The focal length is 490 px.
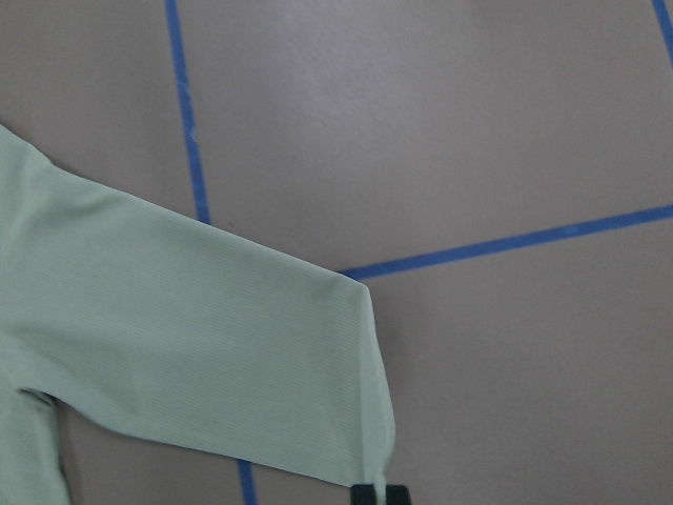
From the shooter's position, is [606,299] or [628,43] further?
[628,43]

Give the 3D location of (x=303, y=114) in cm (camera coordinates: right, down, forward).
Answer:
(-2.8, -11.2, 39.7)

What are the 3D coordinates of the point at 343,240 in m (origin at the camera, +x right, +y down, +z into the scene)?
(0.004, -0.008, 0.382)

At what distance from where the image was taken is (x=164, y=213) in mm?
387

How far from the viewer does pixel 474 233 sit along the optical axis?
1.253 feet

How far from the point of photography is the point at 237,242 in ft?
1.26

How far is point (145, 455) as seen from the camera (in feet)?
1.19

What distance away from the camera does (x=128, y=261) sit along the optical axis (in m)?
0.38

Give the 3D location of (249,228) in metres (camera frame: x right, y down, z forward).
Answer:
(-0.070, -0.018, 0.385)

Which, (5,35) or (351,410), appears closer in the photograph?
(351,410)

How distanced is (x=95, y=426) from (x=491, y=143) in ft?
1.24

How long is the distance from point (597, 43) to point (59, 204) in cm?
45.9

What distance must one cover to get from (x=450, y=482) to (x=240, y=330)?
19.2 centimetres

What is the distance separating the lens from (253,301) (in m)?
0.38

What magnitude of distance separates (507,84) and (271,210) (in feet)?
0.72

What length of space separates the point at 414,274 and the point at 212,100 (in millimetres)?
217

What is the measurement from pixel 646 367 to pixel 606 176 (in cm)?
15.1

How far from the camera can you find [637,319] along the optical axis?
1.220 ft

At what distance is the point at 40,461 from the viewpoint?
14.18 inches

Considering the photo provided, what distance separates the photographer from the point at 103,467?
36.0 centimetres

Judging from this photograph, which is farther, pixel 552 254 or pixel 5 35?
pixel 5 35
